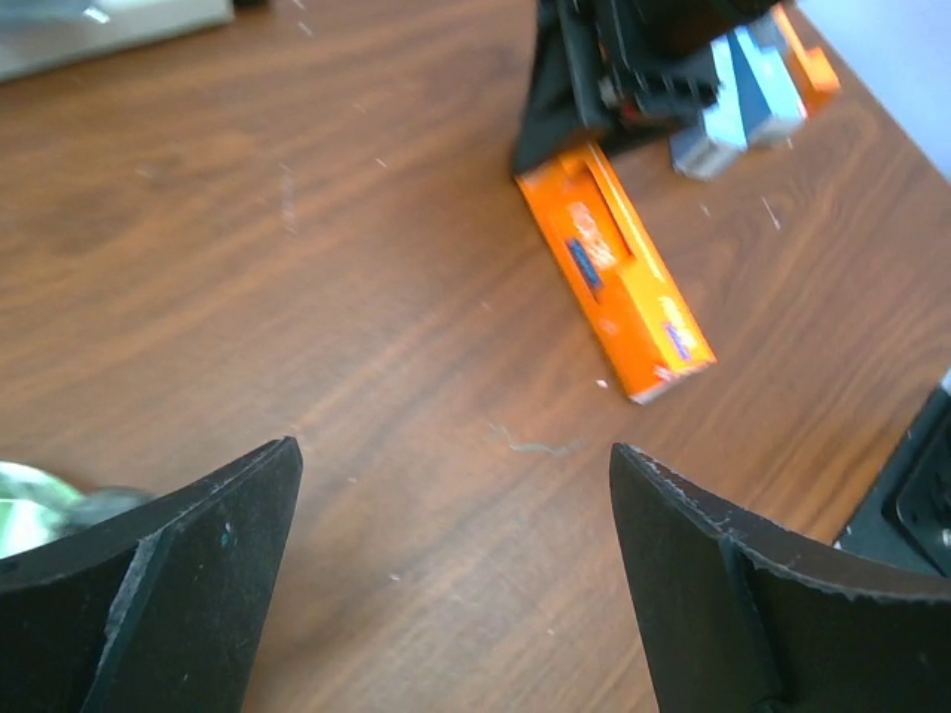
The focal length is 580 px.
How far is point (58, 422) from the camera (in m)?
0.23
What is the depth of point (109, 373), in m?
0.24
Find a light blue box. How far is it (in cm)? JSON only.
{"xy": [705, 149], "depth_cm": 38.2}
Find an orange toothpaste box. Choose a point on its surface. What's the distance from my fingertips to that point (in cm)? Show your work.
Where the fingertips would meet: pixel (453, 457), depth ≈ 14.8 cm
Orange toothpaste box: pixel (612, 266), depth ≈ 31.7 cm
Ahead = object depth − fingertip depth = 31.7 − 14.8 = 16.9 cm
Right of the fingertips ≈ 7.8 cm
Down from the fingertips ≈ -7.6 cm
Straight-line distance = √(ahead² + right² + down²) = √(16.9² + 7.8² + (-7.6)²) = 20.1 cm
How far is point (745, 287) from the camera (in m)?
0.39
